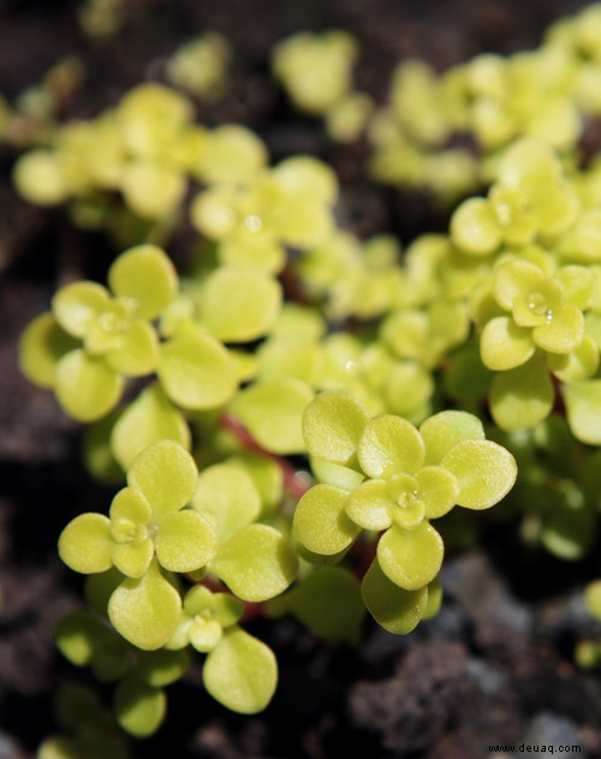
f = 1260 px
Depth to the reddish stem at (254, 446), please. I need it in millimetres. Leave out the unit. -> 158
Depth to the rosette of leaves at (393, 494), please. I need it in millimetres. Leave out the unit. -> 129
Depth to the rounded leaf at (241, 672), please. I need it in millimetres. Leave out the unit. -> 136
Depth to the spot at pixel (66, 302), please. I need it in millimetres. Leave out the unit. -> 157
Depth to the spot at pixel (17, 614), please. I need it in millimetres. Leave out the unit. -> 176
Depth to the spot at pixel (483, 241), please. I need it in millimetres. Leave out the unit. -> 157
